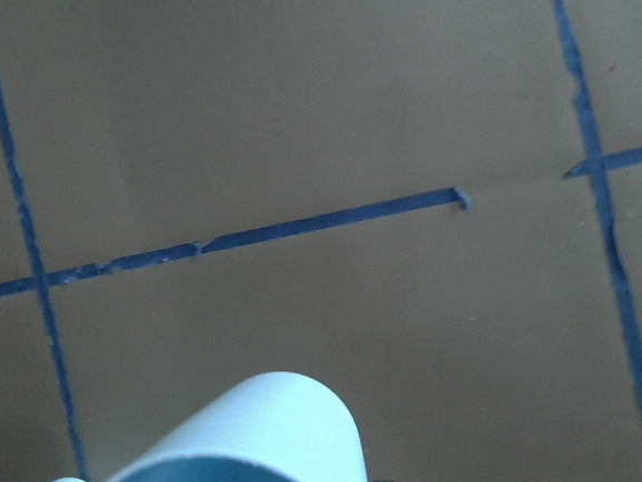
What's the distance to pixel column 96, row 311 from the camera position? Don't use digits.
Thirty-seven centimetres.
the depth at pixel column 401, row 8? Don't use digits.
Thirty-three centimetres.
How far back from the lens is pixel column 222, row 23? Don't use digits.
Thirty-five centimetres.
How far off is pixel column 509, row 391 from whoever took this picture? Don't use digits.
Thirty-four centimetres.
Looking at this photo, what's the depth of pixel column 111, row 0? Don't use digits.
Thirty-six centimetres.
